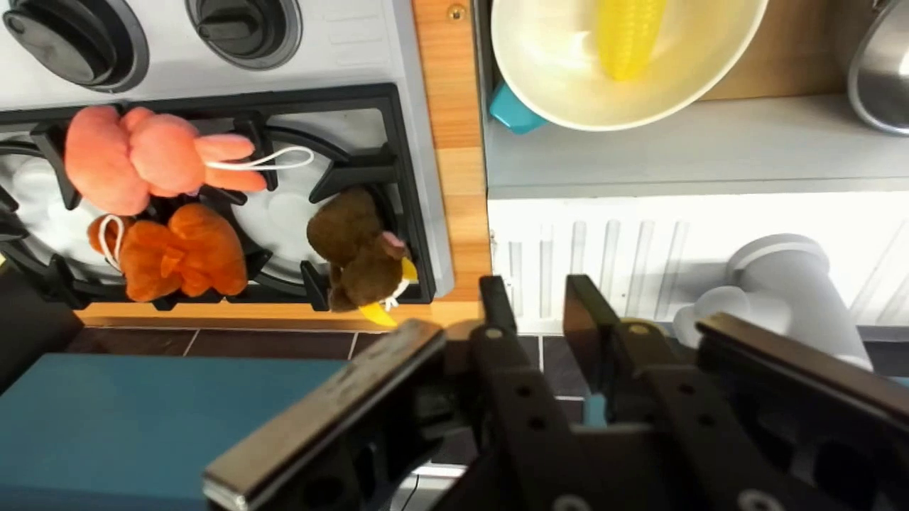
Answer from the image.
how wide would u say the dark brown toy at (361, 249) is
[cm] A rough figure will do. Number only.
4
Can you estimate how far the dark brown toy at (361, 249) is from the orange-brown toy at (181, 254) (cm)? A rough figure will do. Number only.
9
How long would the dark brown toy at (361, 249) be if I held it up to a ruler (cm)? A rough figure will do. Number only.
6
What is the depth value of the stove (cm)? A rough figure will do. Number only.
24
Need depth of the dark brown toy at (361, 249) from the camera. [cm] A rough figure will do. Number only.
25
